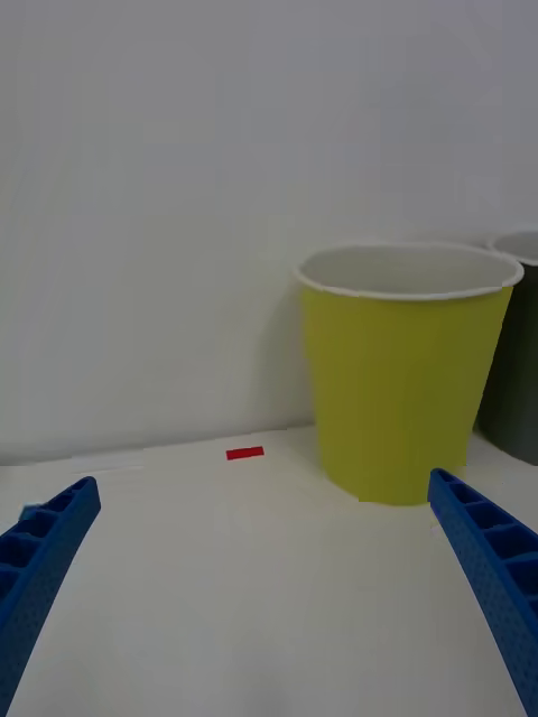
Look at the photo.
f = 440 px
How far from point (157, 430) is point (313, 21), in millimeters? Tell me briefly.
roughly 481 millimeters
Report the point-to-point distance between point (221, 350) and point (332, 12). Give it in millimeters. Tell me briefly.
approx 360 millimeters
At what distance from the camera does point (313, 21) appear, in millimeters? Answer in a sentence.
It's roughly 414 millimeters from the lens.
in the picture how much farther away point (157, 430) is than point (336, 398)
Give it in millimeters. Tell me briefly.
Estimated 152 millimeters.
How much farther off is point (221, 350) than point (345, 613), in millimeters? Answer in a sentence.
That's about 191 millimeters.
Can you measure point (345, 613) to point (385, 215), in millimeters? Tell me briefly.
Estimated: 402 millimeters.
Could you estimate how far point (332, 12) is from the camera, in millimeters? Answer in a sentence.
Point (332, 12) sits about 413 millimeters away.
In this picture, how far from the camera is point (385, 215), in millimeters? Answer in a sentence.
It's roughly 499 millimeters from the lens.
